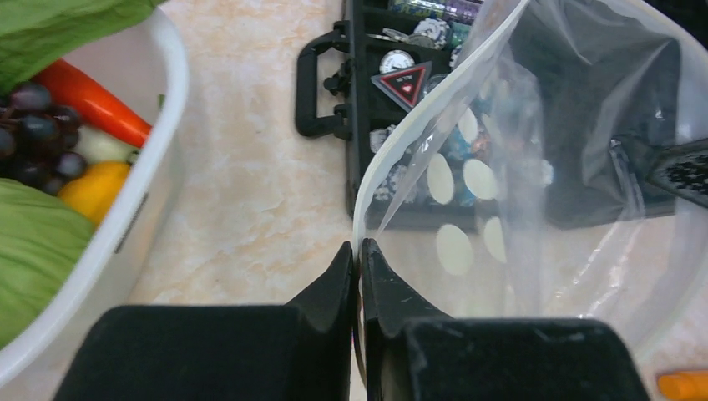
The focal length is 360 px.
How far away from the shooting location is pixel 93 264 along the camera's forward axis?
0.187 meters

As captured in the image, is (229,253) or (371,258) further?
(229,253)

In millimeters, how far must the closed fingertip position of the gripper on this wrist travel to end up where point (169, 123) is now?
158

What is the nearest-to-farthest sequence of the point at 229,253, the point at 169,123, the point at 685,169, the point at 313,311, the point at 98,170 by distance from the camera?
the point at 313,311 → the point at 685,169 → the point at 169,123 → the point at 98,170 → the point at 229,253

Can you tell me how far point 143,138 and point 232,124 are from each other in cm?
12.0

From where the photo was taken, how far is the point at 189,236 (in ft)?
1.114

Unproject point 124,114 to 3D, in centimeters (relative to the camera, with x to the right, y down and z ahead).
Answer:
(-18.6, -6.8, 28.2)

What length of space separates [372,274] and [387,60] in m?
0.366

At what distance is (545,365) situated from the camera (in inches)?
1.23

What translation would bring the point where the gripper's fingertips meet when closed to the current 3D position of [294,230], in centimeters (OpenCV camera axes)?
(-6.7, 1.1, 21.9)

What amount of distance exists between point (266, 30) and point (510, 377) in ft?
1.643

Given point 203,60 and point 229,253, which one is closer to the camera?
point 229,253

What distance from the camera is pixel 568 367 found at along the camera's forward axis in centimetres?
3.1

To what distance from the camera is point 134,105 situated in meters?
0.304

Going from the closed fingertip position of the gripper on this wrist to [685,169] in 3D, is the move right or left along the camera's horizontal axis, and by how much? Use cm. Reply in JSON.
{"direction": "right", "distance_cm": 10.5}

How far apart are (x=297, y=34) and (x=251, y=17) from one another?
0.061m

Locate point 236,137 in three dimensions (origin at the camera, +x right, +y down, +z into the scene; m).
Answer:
(-0.133, -0.068, 0.390)

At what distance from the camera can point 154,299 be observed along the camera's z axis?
31.3 centimetres

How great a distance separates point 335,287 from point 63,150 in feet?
0.894

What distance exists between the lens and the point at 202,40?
425mm

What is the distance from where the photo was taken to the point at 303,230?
14.59 inches

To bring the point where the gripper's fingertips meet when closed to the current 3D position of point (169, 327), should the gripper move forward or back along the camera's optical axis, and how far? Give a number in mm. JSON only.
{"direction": "back", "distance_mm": 116}

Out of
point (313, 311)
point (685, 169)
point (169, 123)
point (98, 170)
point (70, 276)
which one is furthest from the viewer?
point (98, 170)

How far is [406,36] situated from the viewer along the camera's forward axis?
0.447 meters

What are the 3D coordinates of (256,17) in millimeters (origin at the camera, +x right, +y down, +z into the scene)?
(-132, -235, 460)

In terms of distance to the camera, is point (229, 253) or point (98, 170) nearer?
point (98, 170)
